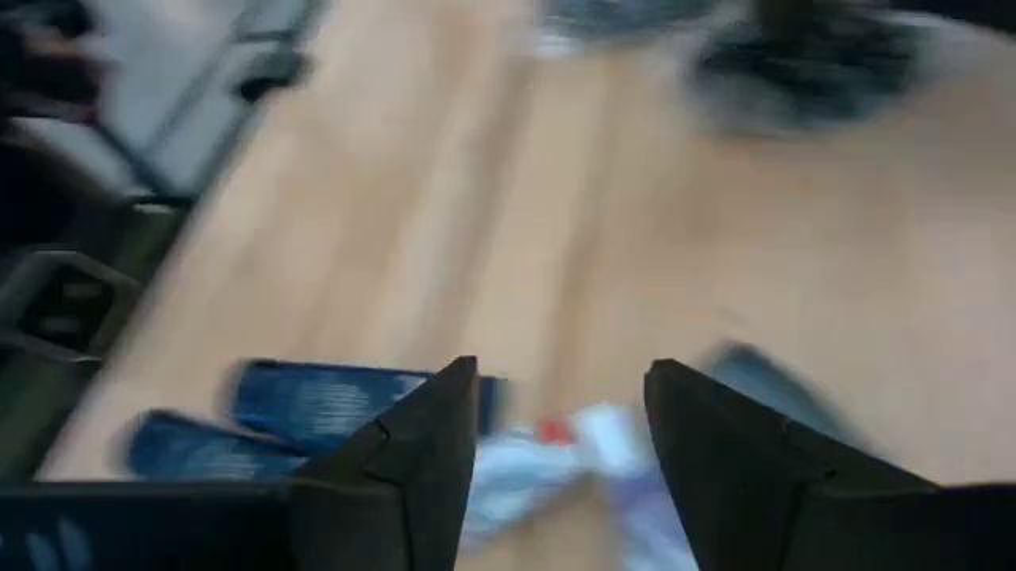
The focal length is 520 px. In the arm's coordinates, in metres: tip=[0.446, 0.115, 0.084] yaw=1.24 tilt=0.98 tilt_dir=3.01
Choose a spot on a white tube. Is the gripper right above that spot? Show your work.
White tube: at (591, 444)
Spot straight below the gripper: (603, 463)
Gap right in the image ≈ -0.004 m
Gap up in the image ≈ 0.007 m
Image right, in the arm's axes = (cos(yaw), sin(yaw)) = (cos(1.24), sin(1.24)) = (0.325, 0.946)
Image up, in the arm's axes = (-sin(yaw), cos(yaw)) = (-0.946, 0.325)
Move = gap right × image right + gap up × image up = -0.004 × (0.325, 0.946) + 0.007 × (-0.946, 0.325) = (-0.008, -0.002) m
Goal = tip + move = (0.446, 0.115) + (-0.008, -0.002) = (0.438, 0.113) m
Length of the move = √((-0.008)² + (-0.002)²) = 0.008 m
Lined up (within 0.02 m)? 0.008 < 0.02, so yes
